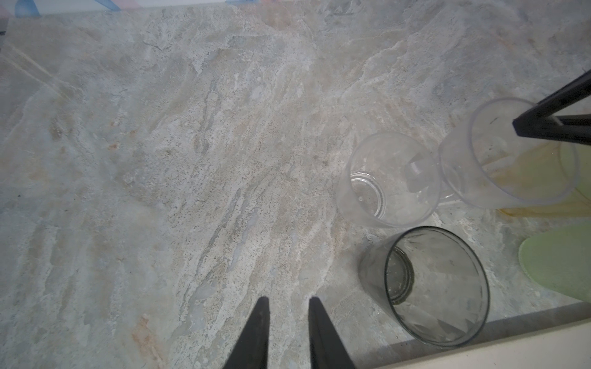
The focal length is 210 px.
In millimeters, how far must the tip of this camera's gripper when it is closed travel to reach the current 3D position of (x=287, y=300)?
127

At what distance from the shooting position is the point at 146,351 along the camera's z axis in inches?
7.65

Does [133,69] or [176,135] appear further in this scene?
[133,69]

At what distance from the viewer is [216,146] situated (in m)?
0.25

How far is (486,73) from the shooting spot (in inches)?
11.53

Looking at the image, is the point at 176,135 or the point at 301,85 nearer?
the point at 176,135

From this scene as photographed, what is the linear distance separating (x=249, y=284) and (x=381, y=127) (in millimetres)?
234

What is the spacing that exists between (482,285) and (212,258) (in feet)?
0.75

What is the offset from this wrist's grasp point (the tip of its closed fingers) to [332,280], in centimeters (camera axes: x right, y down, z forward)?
(4.3, 3.9, 12.2)

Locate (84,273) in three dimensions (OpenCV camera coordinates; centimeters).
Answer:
(-20.8, 8.0, 20.9)

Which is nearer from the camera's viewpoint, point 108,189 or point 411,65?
point 108,189

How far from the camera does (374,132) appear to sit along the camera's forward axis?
0.862 feet

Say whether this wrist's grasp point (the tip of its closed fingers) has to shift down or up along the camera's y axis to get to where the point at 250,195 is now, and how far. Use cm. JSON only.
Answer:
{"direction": "up", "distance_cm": 4.4}

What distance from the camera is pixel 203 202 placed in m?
0.23

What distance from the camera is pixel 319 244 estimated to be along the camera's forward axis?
0.23 meters

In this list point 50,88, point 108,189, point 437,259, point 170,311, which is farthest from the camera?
point 50,88

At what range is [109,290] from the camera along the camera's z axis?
0.21m

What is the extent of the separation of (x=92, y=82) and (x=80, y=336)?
27.2cm

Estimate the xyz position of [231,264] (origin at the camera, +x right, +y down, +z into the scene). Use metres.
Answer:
(-0.062, 0.074, 0.217)

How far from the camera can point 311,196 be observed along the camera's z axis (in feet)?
0.78

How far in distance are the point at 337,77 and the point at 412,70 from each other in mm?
107

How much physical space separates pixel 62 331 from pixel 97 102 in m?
0.24

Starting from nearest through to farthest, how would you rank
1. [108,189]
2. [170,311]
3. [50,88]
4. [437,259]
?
[437,259] < [170,311] < [108,189] < [50,88]

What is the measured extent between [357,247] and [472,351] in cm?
13.4

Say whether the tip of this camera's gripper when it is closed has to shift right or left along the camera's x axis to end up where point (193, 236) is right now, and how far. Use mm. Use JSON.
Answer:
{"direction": "left", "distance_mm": 104}

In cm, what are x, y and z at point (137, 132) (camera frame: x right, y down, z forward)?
(-18.5, -6.3, 25.0)

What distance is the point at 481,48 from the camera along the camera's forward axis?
0.30 metres
